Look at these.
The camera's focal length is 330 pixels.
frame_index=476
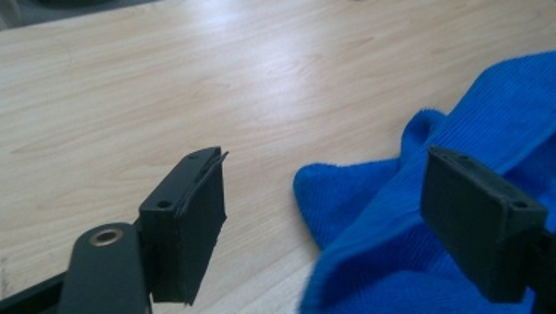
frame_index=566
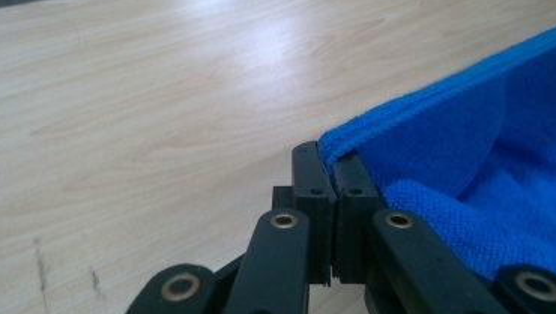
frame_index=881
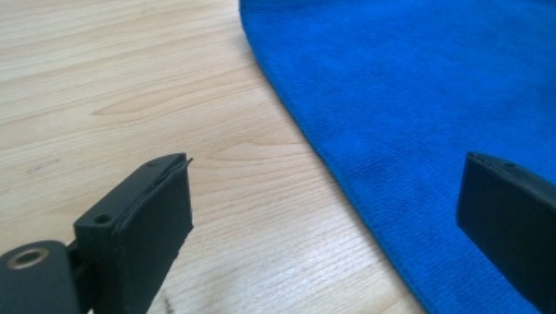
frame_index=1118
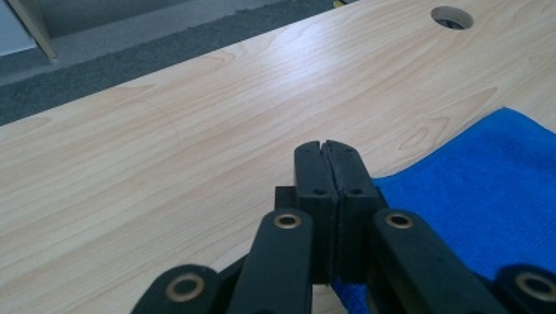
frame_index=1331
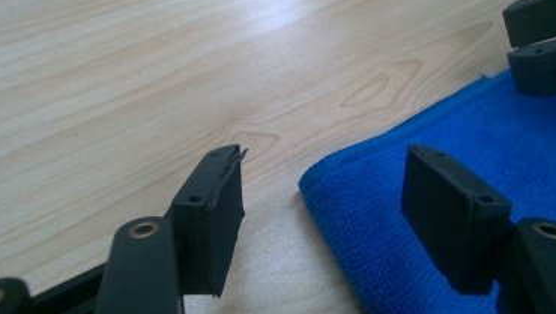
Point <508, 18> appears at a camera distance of 16.1 centimetres.
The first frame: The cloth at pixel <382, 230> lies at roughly 13.6 centimetres from the camera.
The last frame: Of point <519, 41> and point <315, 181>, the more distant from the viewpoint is point <519, 41>.
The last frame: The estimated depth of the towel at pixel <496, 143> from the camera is 15.0 centimetres.
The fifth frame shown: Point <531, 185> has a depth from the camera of 13.3 centimetres.
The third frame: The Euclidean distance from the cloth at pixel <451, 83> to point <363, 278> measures 14.9 centimetres.
